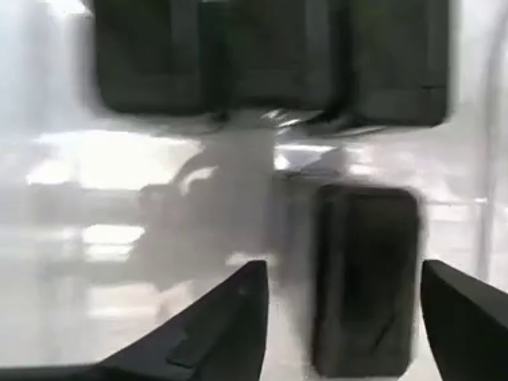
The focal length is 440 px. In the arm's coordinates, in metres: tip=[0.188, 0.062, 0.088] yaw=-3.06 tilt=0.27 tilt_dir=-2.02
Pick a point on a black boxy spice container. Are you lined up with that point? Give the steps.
Black boxy spice container: at (365, 276)
Going straight down, the gripper lands at: (342, 271)
Offset right in the picture: about 0.007 m
Offset up in the picture: about -0.003 m
Picture right, in the arm's axes = (cos(yaw), sin(yaw)) = (cos(-3.06), sin(-3.06)) = (-0.997, -0.082)
Picture up, in the arm's axes = (-sin(yaw), cos(yaw)) = (0.082, -0.997)
Move = offset right * picture right + offset up * picture up = 0.007 * (-0.997, -0.082) + (-0.003) * (0.082, -0.997) = (-0.007, 0.002) m
New position = tip + move = (0.188, 0.062) + (-0.007, 0.002) = (0.181, 0.064) m
Length of the move = sqrt((-0.007)^2 + 0.002^2) = 0.007 m
Lined up (within 0.02 m)? 0.007 < 0.02, so yes
